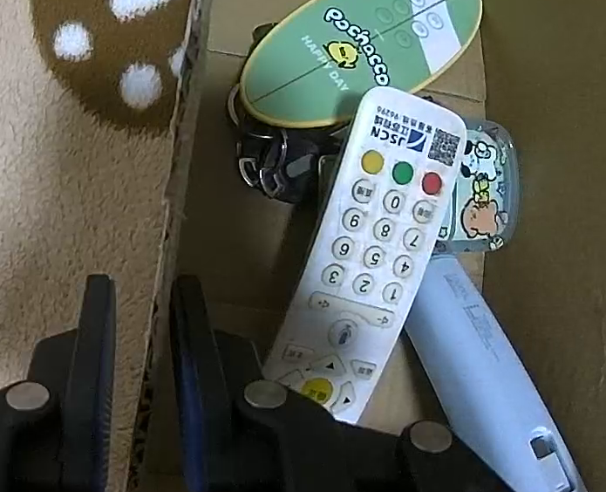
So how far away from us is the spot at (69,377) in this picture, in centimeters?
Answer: 8.5 centimeters.
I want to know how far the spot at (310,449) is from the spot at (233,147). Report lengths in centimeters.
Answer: 14.8 centimeters.
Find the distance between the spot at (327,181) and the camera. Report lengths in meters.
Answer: 0.193 meters.
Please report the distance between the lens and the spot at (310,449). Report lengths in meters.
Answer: 0.074 meters.
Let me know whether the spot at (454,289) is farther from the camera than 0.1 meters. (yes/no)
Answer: Yes.
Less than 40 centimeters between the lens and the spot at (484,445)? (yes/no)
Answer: Yes.
